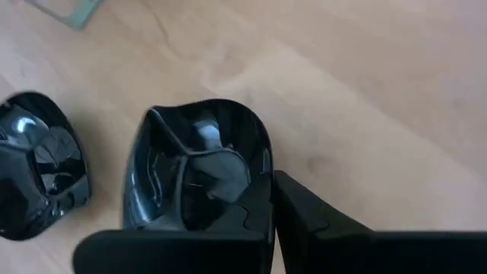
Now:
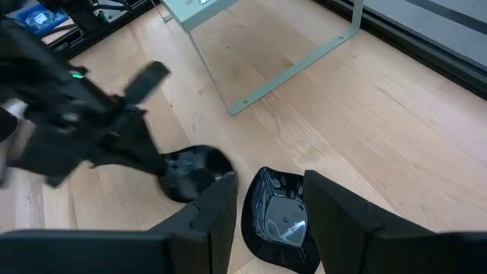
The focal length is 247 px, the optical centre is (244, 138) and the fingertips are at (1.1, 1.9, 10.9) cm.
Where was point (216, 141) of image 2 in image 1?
[62, 82]
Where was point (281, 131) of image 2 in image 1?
[168, 32]
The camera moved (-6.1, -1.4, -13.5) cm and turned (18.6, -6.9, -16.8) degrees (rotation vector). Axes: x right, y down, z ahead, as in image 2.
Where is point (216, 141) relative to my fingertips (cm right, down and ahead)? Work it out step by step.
Match in image 1: (62, 82)
Lens distortion: small
With the camera's turn undone = (62, 82) rotated by (-18.6, 6.9, 16.8) degrees = (121, 123)
Parallax in x = 121 − 216 = -95 px
Pixels from centre = 121 − 244 = -123 px
Depth = (focal length × move right − pixels from centre × move ahead) ÷ parallax = (247 × (-6.1) − (-123) × (-13.5)) ÷ (-95) = (-1506.7 − 1660.5) ÷ (-95) = -3167.2 ÷ (-95) = 33.3 cm
Right of the camera = (x − centre x) × depth ÷ focal length = (216 − 244) × 33.3 ÷ 247 = -3.8 cm
Down from the camera = (y − centre y) × depth ÷ focal length = (141 − 138) × 33.3 ÷ 247 = 0.4 cm
Offset = (right, down, depth) − fingertips = (-3.8, 0.4, 33.3) − (1.1, 1.9, 10.9) = (-4.9, -1.5, 22.4) cm
Is that point where the fingertips would close? no
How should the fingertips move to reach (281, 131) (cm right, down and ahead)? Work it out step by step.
Match in image 1: (168, 32)
Lens distortion: small
With the camera's turn undone = (168, 32) rotated by (-18.6, 6.9, 16.8) degrees = (223, 107)
Parallax in x = 223 − 281 = -58 px
Pixels from centre = 223 − 244 = -21 px
Depth = (focal length × move right − pixels from centre × move ahead) ÷ parallax = (247 × (-6.1) − (-21) × (-13.5)) ÷ (-58) = (-1506.7 − 283.5) ÷ (-58) = -1790.2 ÷ (-58) = 30.9 cm
Right of the camera = (x − centre x) × depth ÷ focal length = (281 − 244) × 30.9 ÷ 247 = 4.6 cm
Down from the camera = (y − centre y) × depth ÷ focal length = (131 − 138) × 30.9 ÷ 247 = -0.9 cm
Offset = (right, down, depth) − fingertips = (4.6, -0.9, 30.9) − (1.1, 1.9, 10.9) = (3.5, -2.8, 20.0) cm
Is that point where the fingertips would close? no
